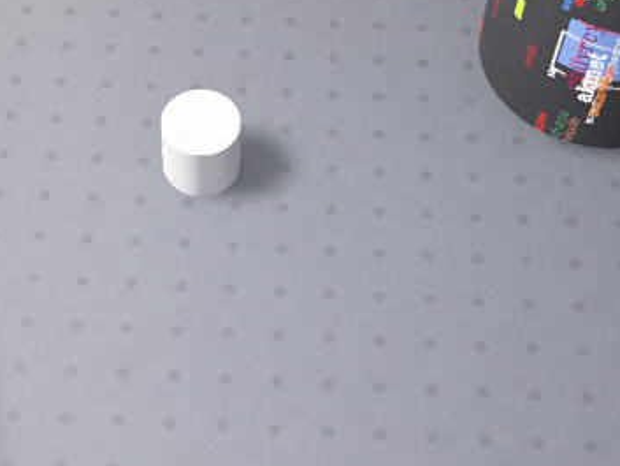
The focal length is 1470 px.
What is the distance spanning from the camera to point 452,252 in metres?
0.533

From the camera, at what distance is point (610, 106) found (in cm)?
53.2

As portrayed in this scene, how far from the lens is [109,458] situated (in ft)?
1.588

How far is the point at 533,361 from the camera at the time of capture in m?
0.512

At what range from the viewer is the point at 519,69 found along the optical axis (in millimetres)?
541

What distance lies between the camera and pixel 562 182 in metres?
0.552
